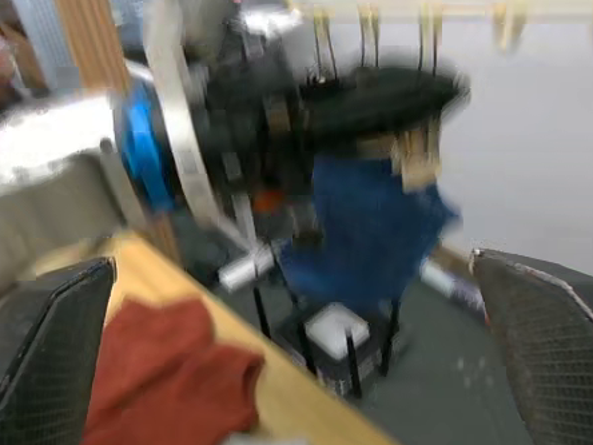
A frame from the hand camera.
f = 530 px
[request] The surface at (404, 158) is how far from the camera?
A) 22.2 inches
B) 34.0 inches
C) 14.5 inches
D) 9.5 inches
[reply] D
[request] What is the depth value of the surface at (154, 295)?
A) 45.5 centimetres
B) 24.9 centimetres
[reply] A
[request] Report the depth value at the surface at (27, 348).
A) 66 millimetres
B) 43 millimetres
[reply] A
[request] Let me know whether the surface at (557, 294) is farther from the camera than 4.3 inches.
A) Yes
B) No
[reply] B
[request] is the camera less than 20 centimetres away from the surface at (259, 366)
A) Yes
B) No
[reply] B
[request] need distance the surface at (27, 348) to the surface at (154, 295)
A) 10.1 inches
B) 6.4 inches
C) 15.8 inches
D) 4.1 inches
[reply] C
